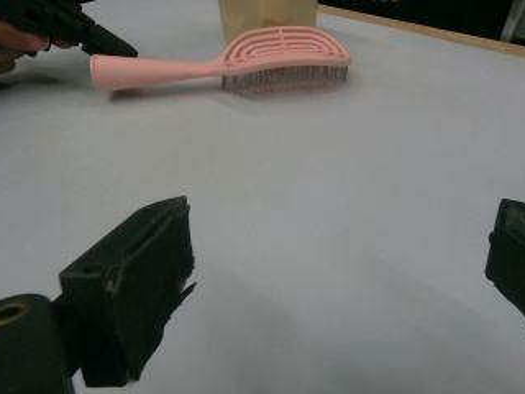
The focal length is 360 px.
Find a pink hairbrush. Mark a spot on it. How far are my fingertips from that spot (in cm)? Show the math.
Where the fingertips would meet: pixel (331, 217), depth ≈ 11.2 cm
Pink hairbrush: pixel (283, 58), depth ≈ 29.7 cm
Forward = object depth - fingertip depth = 29.7 - 11.2 = 18.5 cm
Right of the fingertips ≈ -2.5 cm
Down from the fingertips ≈ -12.2 cm
Total distance = sqrt(forward^2 + right^2 + down^2) = sqrt(18.5^2 + (-2.5)^2 + (-12.2)^2) = 22.3 cm
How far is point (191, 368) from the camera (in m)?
0.147
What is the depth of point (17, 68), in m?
0.373
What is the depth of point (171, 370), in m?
0.147
